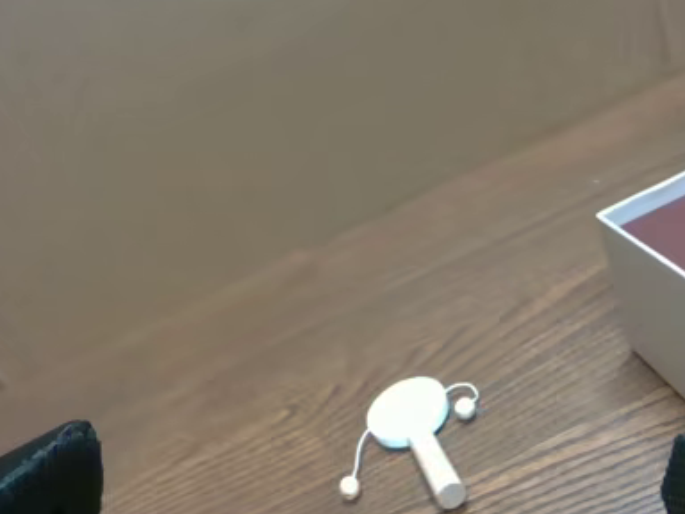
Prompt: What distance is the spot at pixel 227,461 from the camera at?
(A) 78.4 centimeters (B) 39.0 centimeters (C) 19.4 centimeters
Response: (B)

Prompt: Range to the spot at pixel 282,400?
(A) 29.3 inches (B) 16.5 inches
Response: (B)

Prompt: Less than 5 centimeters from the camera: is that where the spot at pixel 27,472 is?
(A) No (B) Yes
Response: (A)

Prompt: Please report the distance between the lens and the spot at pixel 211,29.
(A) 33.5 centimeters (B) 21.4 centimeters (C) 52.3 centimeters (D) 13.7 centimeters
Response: (C)

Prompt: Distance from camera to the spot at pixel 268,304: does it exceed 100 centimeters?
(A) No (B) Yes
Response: (A)

